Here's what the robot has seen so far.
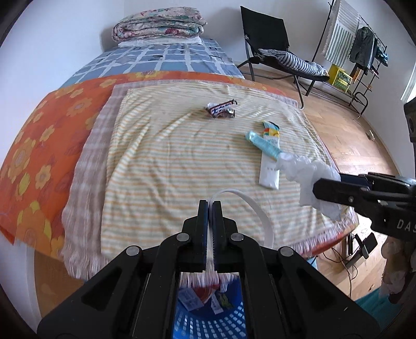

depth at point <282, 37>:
1146 millimetres
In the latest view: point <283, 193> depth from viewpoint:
281 millimetres
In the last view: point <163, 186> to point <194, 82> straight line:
355 millimetres
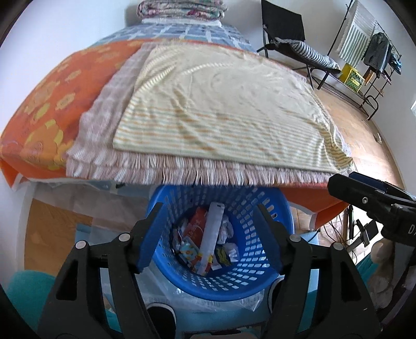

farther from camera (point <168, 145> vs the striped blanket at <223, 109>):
the striped blanket at <223, 109>
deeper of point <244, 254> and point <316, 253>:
point <244, 254>
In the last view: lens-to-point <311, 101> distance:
415 millimetres
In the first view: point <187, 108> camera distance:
379 millimetres
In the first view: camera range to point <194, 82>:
453 millimetres
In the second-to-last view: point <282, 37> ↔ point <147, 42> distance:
1326 millimetres
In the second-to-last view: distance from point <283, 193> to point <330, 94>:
2617 millimetres
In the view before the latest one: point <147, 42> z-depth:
926 millimetres
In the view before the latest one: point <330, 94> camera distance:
1815 millimetres
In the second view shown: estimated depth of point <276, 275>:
191 millimetres
